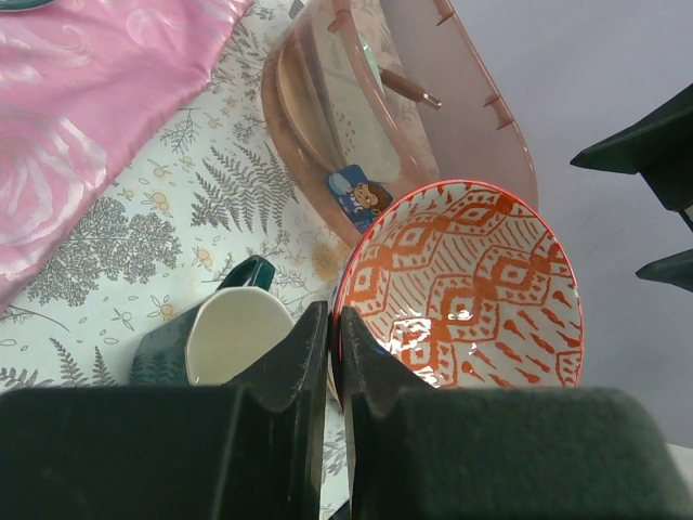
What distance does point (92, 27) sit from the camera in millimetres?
347

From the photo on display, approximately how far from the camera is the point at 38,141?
288mm

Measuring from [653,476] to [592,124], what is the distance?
765 mm

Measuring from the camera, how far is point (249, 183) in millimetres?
436

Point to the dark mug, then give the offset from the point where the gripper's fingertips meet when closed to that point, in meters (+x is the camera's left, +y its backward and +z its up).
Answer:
[222, 337], offset (0.070, -0.113, -0.027)

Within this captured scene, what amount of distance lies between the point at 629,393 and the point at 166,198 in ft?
2.454

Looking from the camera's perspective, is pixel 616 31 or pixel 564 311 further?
pixel 616 31

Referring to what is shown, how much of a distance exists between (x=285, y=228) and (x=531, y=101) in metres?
0.508

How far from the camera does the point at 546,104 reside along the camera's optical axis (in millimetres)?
689

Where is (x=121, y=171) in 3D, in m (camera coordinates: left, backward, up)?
(0.175, -0.341, 0.075)

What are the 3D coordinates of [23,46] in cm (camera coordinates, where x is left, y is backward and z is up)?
(22.5, -30.0, 15.5)

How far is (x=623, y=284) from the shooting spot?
664 mm

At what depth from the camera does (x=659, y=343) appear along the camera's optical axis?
646 millimetres

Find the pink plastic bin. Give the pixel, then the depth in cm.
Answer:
[476, 120], 66.0 cm

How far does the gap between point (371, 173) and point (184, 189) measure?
174 mm

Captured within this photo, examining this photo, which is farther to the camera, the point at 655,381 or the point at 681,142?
the point at 655,381

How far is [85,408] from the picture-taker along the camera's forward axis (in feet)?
0.107

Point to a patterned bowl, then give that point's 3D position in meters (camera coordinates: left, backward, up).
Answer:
(466,286), at (-0.060, -0.199, -0.011)

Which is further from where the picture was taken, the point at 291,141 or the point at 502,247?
the point at 291,141

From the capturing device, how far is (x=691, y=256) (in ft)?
0.773
